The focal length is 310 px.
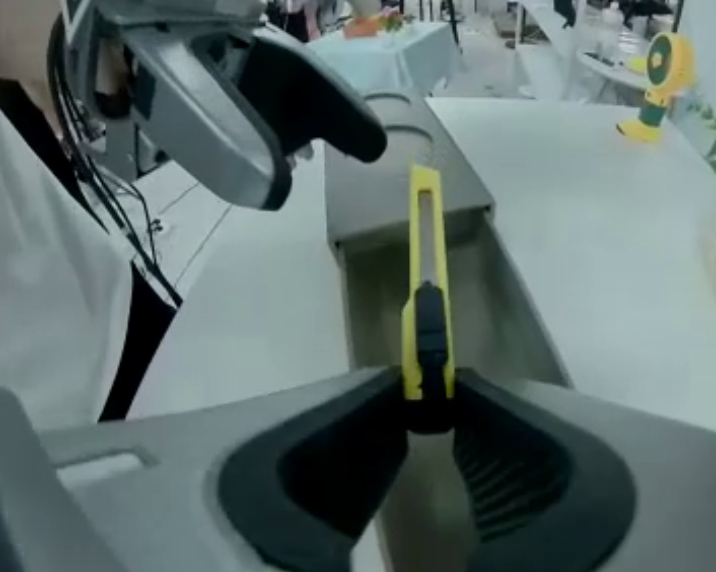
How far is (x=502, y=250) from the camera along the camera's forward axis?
18.1 centimetres

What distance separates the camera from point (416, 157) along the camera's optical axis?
23.5cm

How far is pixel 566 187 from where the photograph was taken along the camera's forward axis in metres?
0.263

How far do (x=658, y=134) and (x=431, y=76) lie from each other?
115.4cm

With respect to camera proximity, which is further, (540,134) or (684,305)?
(540,134)

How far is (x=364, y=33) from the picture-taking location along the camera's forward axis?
1.169 metres

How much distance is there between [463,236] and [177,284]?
1.476 meters

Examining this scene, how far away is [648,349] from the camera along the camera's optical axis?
0.163 metres

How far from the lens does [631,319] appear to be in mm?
177

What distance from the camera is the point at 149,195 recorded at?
75.62 inches

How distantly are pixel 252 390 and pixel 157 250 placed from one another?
5.490ft

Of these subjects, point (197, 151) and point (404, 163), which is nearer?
point (197, 151)

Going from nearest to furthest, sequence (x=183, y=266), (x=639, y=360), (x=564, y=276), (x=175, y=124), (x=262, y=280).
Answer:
(x=175, y=124) < (x=639, y=360) < (x=564, y=276) < (x=262, y=280) < (x=183, y=266)

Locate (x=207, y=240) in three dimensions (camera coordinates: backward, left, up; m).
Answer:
(-1.511, 0.751, 0.203)

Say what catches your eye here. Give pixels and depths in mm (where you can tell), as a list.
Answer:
- box (479, 307): 205 mm
- knife (422, 291)

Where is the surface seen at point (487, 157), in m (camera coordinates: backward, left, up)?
(-0.317, -0.150, 0.150)

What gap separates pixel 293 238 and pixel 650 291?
12.74 inches

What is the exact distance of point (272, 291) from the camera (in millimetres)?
269
